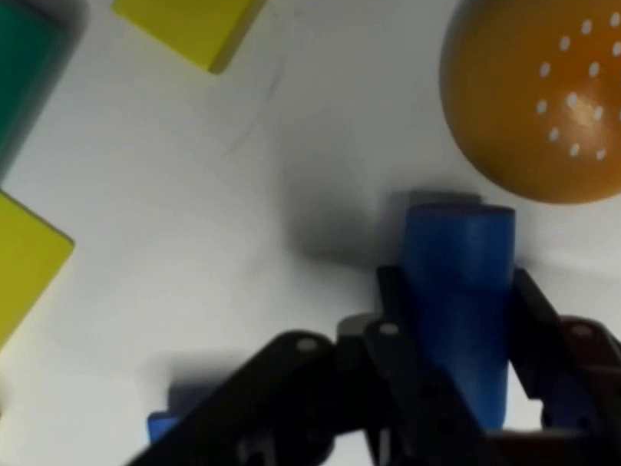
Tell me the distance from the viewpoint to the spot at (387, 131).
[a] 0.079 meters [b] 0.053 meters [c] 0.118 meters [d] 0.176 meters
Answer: d
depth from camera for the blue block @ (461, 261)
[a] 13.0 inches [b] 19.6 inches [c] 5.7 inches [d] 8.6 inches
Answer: c
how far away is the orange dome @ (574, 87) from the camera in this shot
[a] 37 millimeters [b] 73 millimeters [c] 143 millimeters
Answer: c
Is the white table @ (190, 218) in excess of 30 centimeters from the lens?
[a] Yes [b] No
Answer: b
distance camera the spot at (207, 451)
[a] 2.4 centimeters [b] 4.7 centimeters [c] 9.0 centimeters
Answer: c
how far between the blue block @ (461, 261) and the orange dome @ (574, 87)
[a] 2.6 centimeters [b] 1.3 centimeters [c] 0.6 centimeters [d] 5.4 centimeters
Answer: d
